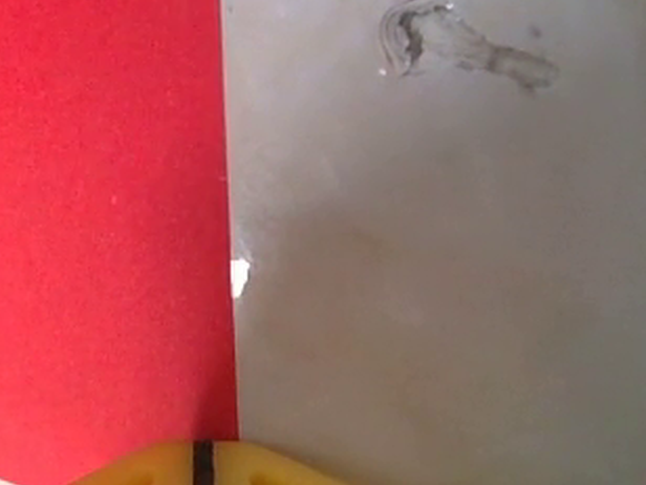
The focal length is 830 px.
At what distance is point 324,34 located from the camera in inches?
2.83

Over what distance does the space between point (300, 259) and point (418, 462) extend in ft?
0.077

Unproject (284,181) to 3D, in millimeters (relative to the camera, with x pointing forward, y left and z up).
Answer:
(79, 4, 6)

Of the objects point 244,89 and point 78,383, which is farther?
point 78,383

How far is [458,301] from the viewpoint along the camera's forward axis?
0.253 ft

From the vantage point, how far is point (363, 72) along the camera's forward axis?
7.2 centimetres

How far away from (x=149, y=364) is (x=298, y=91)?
0.037 m

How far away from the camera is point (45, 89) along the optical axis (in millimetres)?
83

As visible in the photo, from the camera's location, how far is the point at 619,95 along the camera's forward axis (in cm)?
6.6

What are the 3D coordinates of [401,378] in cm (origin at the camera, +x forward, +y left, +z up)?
(8.2, -0.7, -1.3)

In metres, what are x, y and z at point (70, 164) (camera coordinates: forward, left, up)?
(0.085, 0.027, 0.008)

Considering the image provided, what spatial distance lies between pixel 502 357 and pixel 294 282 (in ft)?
0.066

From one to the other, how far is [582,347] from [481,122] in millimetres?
21

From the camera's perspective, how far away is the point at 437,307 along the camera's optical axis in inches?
3.08

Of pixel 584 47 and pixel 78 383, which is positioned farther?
pixel 78 383

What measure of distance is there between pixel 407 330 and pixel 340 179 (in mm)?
16

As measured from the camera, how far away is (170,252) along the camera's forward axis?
8.5 cm

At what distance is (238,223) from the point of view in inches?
3.23

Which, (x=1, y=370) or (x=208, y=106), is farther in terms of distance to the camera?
(x=1, y=370)

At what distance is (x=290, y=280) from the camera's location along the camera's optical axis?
8.2 cm
